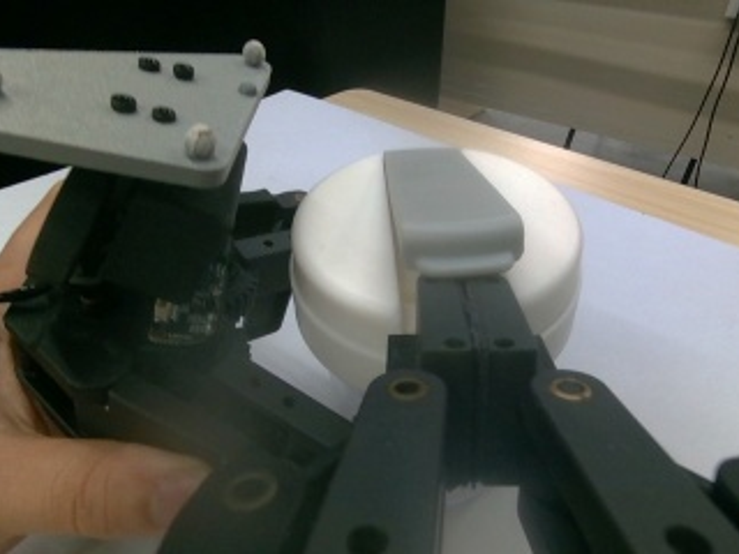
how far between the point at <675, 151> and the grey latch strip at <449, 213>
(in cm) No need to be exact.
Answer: 146 centimetres.
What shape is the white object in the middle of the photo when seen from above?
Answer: Round, like a disc
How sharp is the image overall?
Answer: The image is somewhat soft and low in detail.
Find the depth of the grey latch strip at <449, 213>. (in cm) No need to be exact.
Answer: 10 centimetres.
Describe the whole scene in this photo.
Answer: Dark gripper jaws reach toward a round white object with a grey strip across its top, resting on a pale surface with a wooden edge behind it. On the left, a hand is beside another dark mechanical device topped by a grey plate with small round markers.
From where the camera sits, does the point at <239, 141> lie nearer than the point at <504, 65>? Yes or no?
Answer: Yes.
